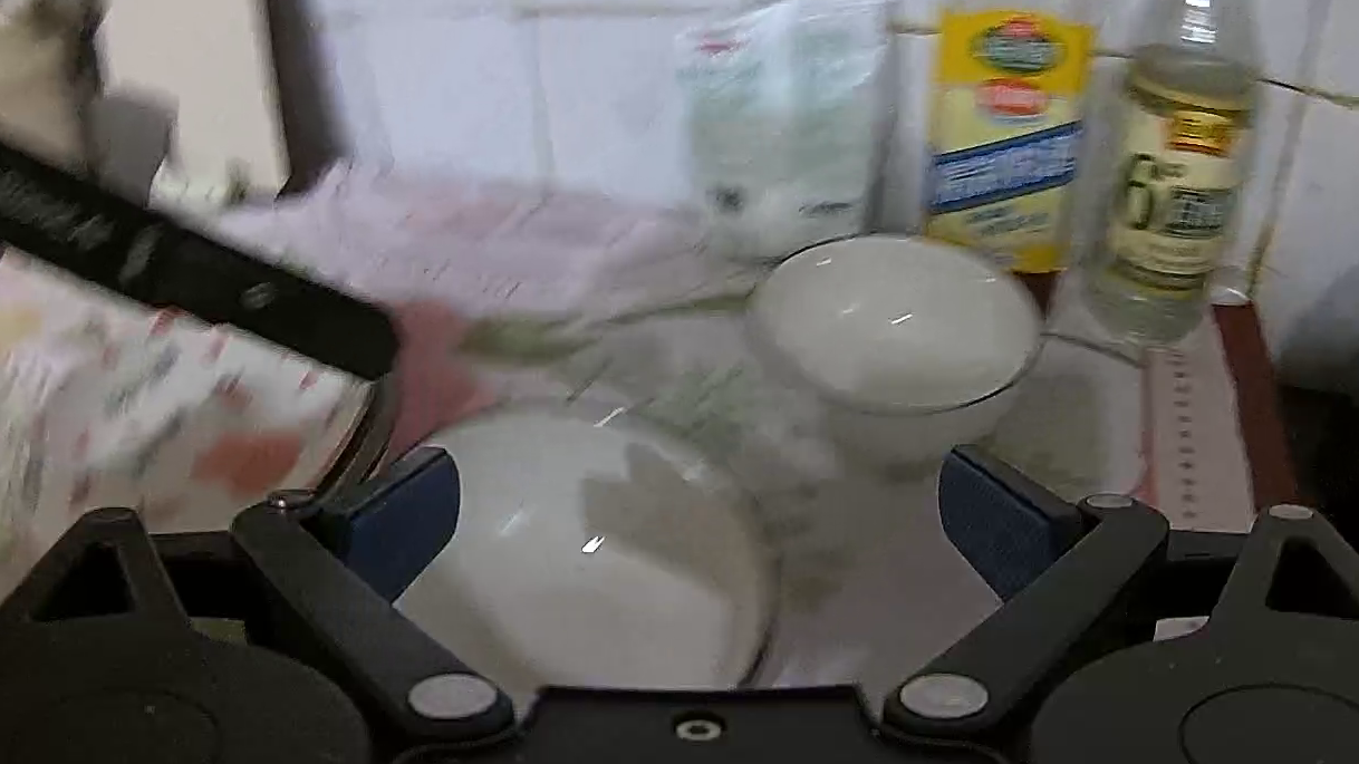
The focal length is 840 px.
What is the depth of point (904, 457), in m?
0.32
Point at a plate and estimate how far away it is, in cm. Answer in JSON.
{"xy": [613, 561], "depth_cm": 29.5}
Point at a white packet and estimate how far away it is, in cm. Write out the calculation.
Position in the image: (780, 83)
Opposite edges: (687, 139), (881, 114)
Apparent size = √((881 − 687)² + (139 − 114)²) = 196 px
Real size ≈ 10.7 cm
Depth = focal length × real size ÷ apparent size = 840 × 10.7 ÷ 196 = 45.9 cm
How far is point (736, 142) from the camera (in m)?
0.44
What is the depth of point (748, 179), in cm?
44.5
